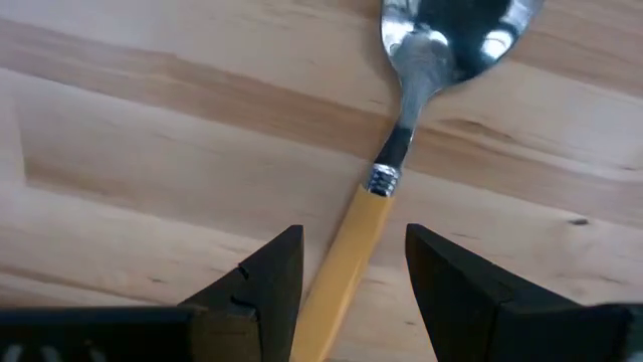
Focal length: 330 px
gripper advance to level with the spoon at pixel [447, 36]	0.011 metres
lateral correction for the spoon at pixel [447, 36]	Right
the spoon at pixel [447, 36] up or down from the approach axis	Up
